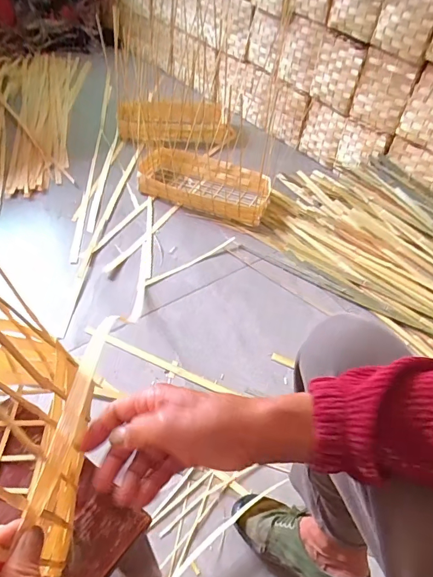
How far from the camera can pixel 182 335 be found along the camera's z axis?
0.986m

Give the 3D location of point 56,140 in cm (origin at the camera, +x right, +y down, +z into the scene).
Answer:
(-59.0, -54.4, 154.3)

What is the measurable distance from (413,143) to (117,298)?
983 millimetres

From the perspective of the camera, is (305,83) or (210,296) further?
(305,83)

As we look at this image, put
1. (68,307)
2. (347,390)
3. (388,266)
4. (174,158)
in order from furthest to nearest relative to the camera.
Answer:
(174,158) → (388,266) → (68,307) → (347,390)

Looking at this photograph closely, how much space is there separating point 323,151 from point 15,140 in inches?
45.56

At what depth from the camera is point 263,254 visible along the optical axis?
3.973 feet

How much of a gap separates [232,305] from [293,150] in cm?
78.5

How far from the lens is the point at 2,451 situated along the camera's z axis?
0.404 meters

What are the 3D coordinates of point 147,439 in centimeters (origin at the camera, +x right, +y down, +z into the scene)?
(-5.1, 11.3, 30.3)

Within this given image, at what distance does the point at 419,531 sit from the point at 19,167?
1.543m

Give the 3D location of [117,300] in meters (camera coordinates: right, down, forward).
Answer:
(-0.256, 0.033, 1.072)

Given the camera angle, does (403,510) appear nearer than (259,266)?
Yes

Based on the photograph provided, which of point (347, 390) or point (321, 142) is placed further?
point (321, 142)

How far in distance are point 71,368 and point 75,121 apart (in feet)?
4.900

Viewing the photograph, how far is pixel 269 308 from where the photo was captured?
1067 millimetres

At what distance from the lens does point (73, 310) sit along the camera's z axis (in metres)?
1.037

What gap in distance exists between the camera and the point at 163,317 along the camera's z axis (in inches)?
40.00

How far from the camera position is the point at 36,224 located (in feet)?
4.173

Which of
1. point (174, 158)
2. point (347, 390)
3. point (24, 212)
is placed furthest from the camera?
point (174, 158)

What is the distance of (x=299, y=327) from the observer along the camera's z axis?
1027mm

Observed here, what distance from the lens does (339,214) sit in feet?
4.201

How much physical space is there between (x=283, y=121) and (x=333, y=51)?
0.332 metres
